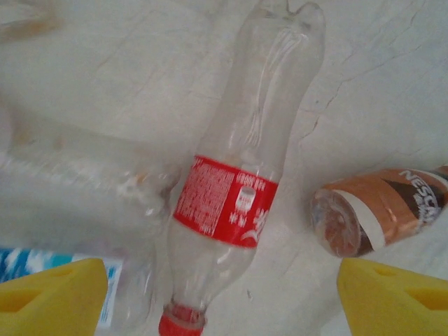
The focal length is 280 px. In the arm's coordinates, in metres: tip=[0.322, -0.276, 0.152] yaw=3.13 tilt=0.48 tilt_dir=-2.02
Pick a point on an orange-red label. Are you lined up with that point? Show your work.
Orange-red label: pixel (225, 203)
Going straight down, the gripper lands at: (194, 225)
Error right in the image ≈ 0.017 m
Error up in the image ≈ 0.013 m
Image right, in the arm's axes = (cos(yaw), sin(yaw)) = (cos(3.13), sin(3.13)) = (-1.000, 0.012)
Image up, in the arm's axes = (-sin(yaw), cos(yaw)) = (-0.012, -1.000)
Move = error right * image right + error up * image up = 0.017 * (-1.000, 0.012) + 0.013 * (-0.012, -1.000) = (-0.017, -0.013) m
Target = tip + move = (0.322, -0.276) + (-0.017, -0.013) = (0.305, -0.289) m
Distance to move = sqrt((-0.017)^2 + (-0.013)^2) = 0.021 m
Lined up (within 0.02 m)? 0.021 >= 0.02, so no
